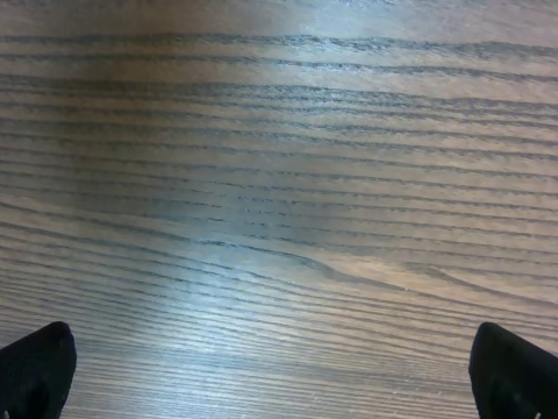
(1) Work out how far the surface at (245, 297) is from the camera's viewpoint. [millimeters] Just the number.
Solution: 184
(2) Give me the range from the camera to the surface at (384, 22). [millimeters] Just the number.
Solution: 139
(3) Is the surface at (113, 75) less than 240mm out from the lens? Answer yes or no.
Solution: yes
(4) I need to know which of the surface at (349, 161) and the surface at (264, 347) is farther from the camera.
Solution: surface at (264, 347)
(5) I want to know how far the surface at (449, 339) is from the camera. [millimeters] Just the number.
Solution: 210
(6) The surface at (349, 161) to the surface at (384, 22), how far, in millimeters? Just the number.
Solution: 53
(7) The surface at (264, 347) and the surface at (449, 339): distance, in millimeters? Just the number.
Solution: 102
